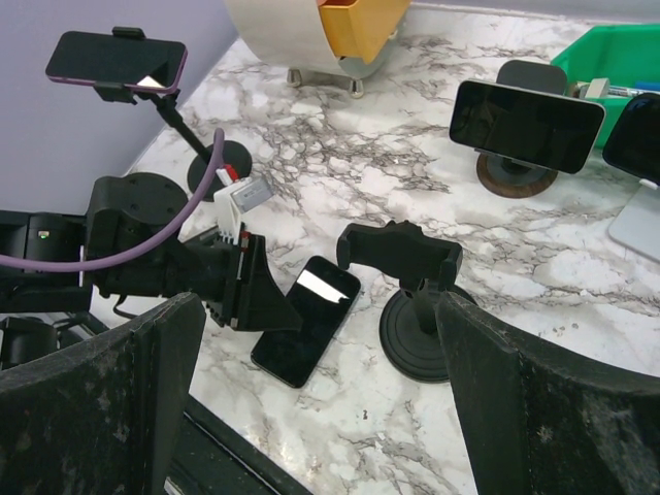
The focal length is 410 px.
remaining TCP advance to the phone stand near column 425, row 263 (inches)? Roughly 3.0 in ahead of the tips.
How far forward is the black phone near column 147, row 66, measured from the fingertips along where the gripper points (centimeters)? It's 36.2 cm.
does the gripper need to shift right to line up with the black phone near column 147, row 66 nope
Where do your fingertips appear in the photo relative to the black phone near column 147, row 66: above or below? In the photo, the fingertips are below the black phone near column 147, row 66.
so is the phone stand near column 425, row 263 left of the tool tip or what nope
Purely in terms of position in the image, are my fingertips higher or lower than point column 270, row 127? In the image, the fingertips appear lower than point column 270, row 127.
